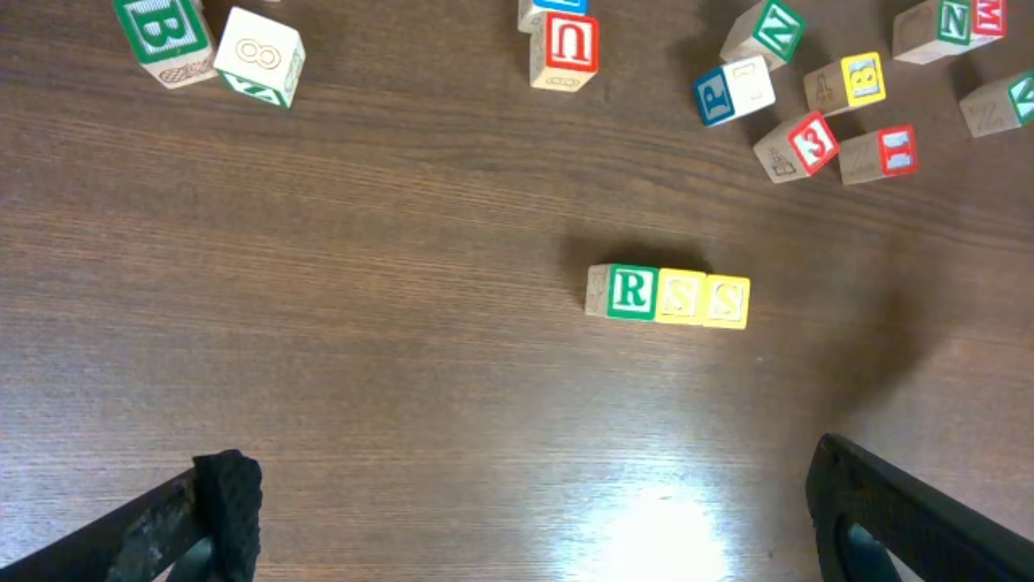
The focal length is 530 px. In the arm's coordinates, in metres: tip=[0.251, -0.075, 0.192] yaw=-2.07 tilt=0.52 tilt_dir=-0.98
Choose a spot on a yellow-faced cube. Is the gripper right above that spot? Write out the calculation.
Yellow-faced cube: at (680, 290)
Spot straight below the gripper: (423, 351)
Offset right in the picture ≈ 0.142 m
Offset up in the picture ≈ 0.035 m
Picture right, in the arm's axes = (cos(yaw), sin(yaw)) = (cos(-2.07), sin(-2.07)) = (-0.479, -0.878)
Picture up, in the arm's axes = (-sin(yaw), cos(yaw)) = (0.878, -0.479)
Move = offset right * picture right + offset up * picture up = 0.142 * (-0.479, -0.878) + 0.035 * (0.878, -0.479) = (-0.037, -0.141) m
Goal = tip + move = (0.251, -0.075) + (-0.037, -0.141) = (0.214, -0.216) m
Length of the move = sqrt((-0.037)^2 + (-0.141)^2) = 0.146 m
Lined up (within 0.02 m)? 0.146 >= 0.02, so no
